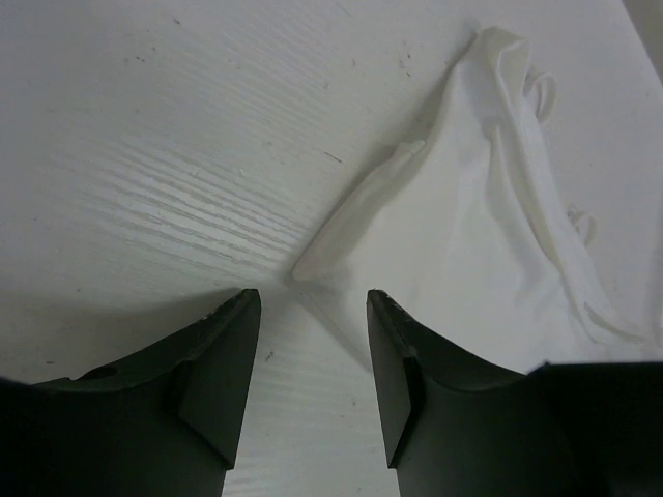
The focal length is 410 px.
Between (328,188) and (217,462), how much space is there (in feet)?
0.37

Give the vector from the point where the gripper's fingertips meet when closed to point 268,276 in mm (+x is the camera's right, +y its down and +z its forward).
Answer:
(-17, -8, 8)

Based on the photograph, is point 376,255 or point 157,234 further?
point 376,255

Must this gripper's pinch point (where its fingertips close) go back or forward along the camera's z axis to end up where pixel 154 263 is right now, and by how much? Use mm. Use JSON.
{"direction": "back", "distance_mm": 18}

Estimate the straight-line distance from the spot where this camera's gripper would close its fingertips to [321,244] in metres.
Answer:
0.03

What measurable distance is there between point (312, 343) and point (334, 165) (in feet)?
0.25

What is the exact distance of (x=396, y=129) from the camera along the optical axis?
0.20 m

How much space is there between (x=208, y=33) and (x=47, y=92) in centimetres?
5.5

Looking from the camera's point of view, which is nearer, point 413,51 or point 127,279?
point 127,279

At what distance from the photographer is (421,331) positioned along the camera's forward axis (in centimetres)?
9.9

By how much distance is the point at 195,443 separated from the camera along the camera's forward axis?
0.267 feet

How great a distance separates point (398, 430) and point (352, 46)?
0.513ft

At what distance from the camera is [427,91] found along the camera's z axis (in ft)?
0.68

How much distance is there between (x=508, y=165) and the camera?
23.3cm

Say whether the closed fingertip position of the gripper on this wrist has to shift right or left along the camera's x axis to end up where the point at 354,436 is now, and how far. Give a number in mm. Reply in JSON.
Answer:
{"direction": "right", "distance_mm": 19}

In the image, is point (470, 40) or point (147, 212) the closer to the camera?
point (147, 212)

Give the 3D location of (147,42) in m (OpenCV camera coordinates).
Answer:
(-0.056, -0.067, 0.126)

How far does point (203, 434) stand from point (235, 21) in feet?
0.44

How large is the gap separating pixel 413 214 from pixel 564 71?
0.673ft

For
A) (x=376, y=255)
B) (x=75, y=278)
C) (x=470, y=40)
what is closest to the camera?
(x=75, y=278)

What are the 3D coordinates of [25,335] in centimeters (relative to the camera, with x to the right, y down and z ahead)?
(-8.4, 2.3, 11.2)

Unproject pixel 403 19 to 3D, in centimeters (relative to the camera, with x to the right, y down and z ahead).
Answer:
(3.9, -11.4, 19.3)

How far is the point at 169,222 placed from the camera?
133 mm

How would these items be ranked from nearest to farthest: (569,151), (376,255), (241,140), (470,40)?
(241,140)
(376,255)
(470,40)
(569,151)

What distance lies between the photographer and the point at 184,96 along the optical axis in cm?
13.4

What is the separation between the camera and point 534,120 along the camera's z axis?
247mm

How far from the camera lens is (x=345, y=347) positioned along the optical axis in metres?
0.18
